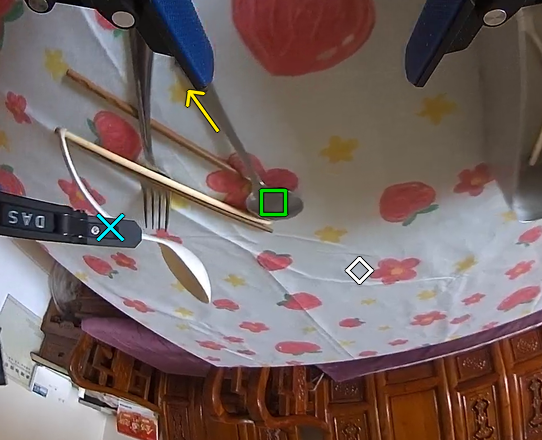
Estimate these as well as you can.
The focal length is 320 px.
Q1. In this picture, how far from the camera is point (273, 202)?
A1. roughly 0.255 m

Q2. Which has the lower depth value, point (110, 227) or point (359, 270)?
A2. point (110, 227)

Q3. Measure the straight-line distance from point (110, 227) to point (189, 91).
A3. roughly 0.102 m

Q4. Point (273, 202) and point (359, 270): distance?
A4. roughly 0.134 m

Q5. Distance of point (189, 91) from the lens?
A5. roughly 0.191 m

